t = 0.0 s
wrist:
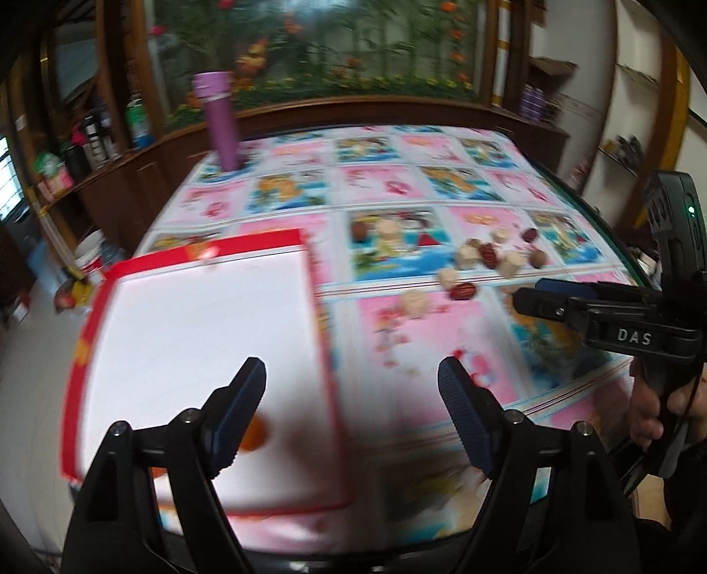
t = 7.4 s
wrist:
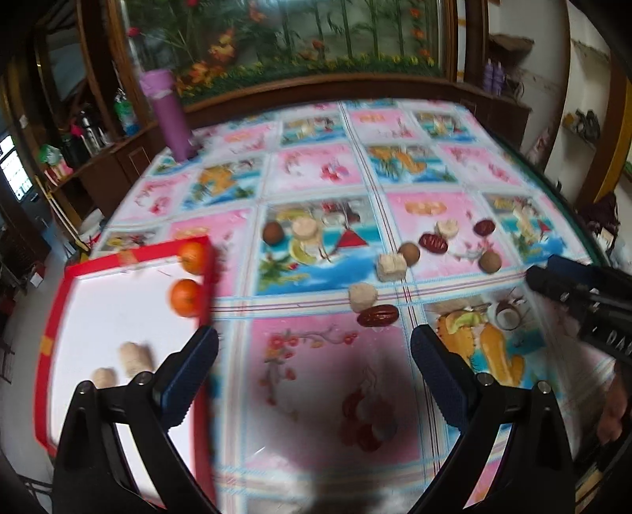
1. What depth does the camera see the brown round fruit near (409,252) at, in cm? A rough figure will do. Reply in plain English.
The brown round fruit near (409,252) sits about 20 cm away.
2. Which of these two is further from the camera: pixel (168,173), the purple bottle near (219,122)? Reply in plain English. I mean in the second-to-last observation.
Pixel (168,173) is farther.
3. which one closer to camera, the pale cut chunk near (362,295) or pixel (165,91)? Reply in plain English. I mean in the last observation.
That's the pale cut chunk near (362,295).
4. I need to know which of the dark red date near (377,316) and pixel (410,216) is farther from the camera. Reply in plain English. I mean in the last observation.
I'd go with pixel (410,216).
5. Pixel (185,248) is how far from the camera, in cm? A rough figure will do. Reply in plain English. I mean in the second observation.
Estimated at 21 cm.
